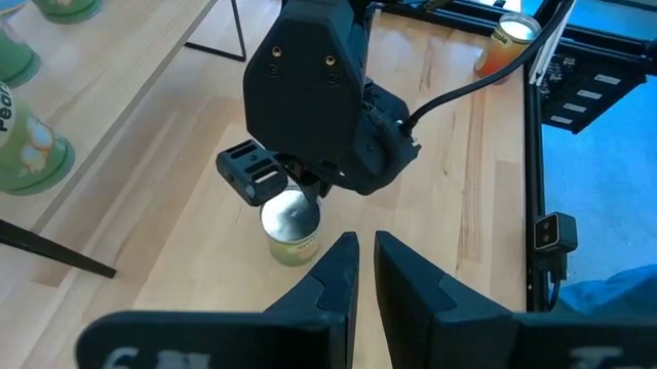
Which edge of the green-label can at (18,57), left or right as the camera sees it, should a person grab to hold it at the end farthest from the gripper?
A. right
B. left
B
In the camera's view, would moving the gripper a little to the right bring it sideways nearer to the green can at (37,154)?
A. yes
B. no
B
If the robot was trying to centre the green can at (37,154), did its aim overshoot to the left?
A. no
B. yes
A
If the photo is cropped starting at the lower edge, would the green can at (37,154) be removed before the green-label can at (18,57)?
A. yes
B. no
A
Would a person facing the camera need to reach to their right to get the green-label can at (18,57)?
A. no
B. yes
B
